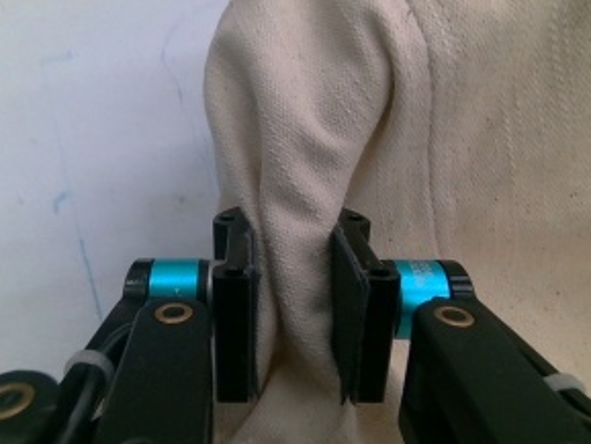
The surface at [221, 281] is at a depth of 7.7 cm.
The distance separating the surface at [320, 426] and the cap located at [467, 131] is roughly 8.3 cm.
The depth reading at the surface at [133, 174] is 16.4 cm.
